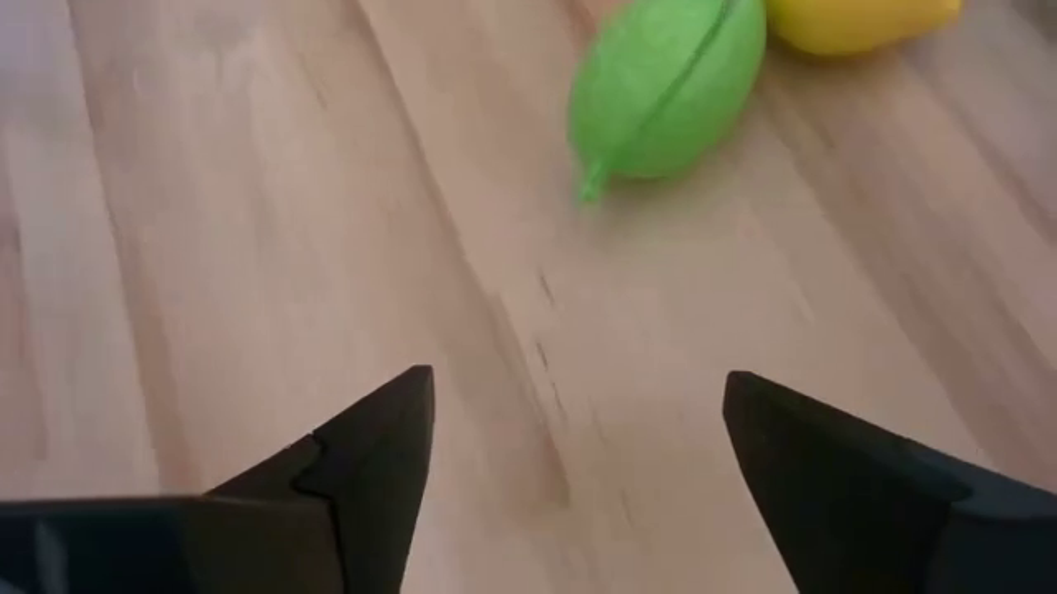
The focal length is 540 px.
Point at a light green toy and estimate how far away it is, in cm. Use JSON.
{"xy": [666, 76], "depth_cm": 14.8}
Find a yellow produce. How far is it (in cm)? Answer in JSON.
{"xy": [831, 27], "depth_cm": 16.0}
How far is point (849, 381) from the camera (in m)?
0.162
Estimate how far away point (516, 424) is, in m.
0.177
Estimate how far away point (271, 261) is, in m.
0.211
